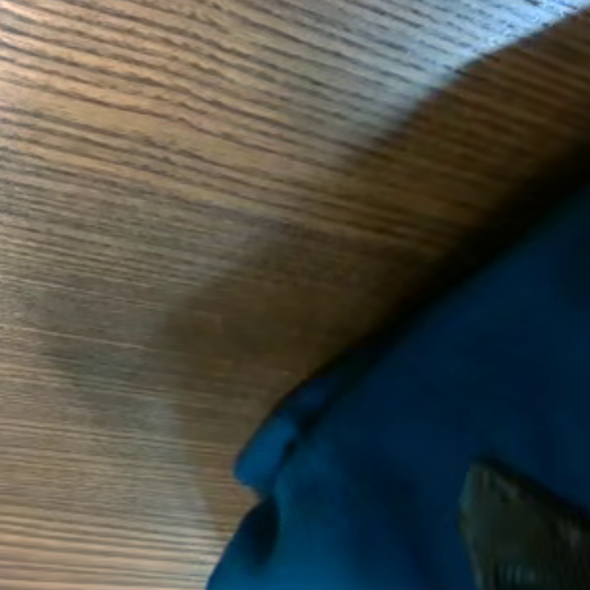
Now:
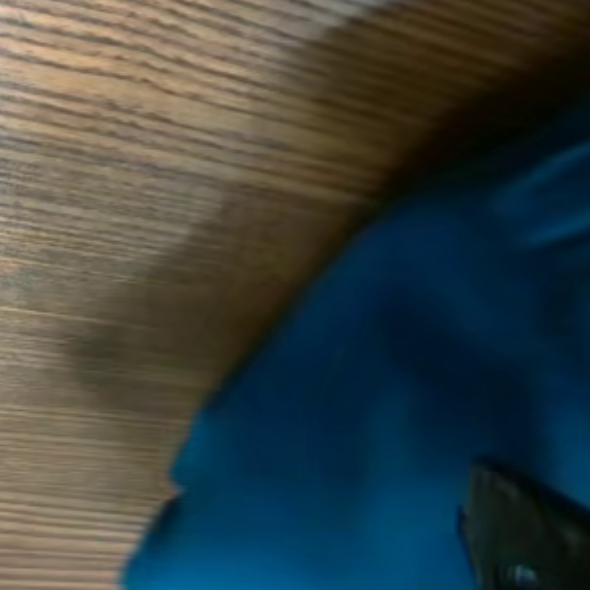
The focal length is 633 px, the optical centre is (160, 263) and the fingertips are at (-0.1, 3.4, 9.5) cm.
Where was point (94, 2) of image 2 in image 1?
[139, 46]
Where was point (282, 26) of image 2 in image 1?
[314, 74]
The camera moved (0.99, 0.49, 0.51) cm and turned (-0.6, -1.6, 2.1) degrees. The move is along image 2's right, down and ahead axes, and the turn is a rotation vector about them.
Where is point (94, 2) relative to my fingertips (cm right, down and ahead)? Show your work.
In image 1: (139, 46)
Lens distortion: small
With the camera's turn undone = (139, 46) rotated by (0.6, 1.6, -2.1) degrees = (149, 39)
Disparity in x = 149 - 94 = 55 px
Pixels from centre = 149 - 160 = -11 px
Depth = (focal length × move right - pixels from centre × move ahead) / disparity = (633 × 0.99 - (-11) × 0.51) / 55 = (626.67 - (-5.61)) / 55 = 632.28 / 55 = 11.5 cm
Right of the camera = (x - centre x) × depth / focal length = (94 - 160) × 11.5 / 633 = -1.2 cm
Down from the camera = (y - centre y) × depth / focal length = (2 - 263) × 11.5 / 633 = -4.7 cm
Offset = (right, down, depth) - fingertips = (-1.2, -4.7, 11.5) - (-0.1, 3.4, 9.5) = (-1.1, -8.1, 2.0) cm
Between the fingers? no
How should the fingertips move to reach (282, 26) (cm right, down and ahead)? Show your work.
In image 1: (314, 74)
Lens distortion: small
With the camera's turn undone = (314, 74) rotated by (0.6, 1.6, -2.1) degrees = (326, 59)
Disparity in x = 326 - 282 = 44 px
Pixels from centre = 326 - 160 = 166 px
Depth = (focal length × move right - pixels from centre × move ahead) / disparity = (633 × 0.99 - 166 × 0.51) / 44 = (626.67 - 84.66) / 44 = 542.01 / 44 = 12.3 cm
Right of the camera = (x - centre x) × depth / focal length = (282 - 160) × 12.3 / 633 = 2.4 cm
Down from the camera = (y - centre y) × depth / focal length = (26 - 263) × 12.3 / 633 = -4.6 cm
Offset = (right, down, depth) - fingertips = (2.4, -4.6, 12.3) - (-0.1, 3.4, 9.5) = (2.5, -8.0, 2.8) cm
Between the fingers? no
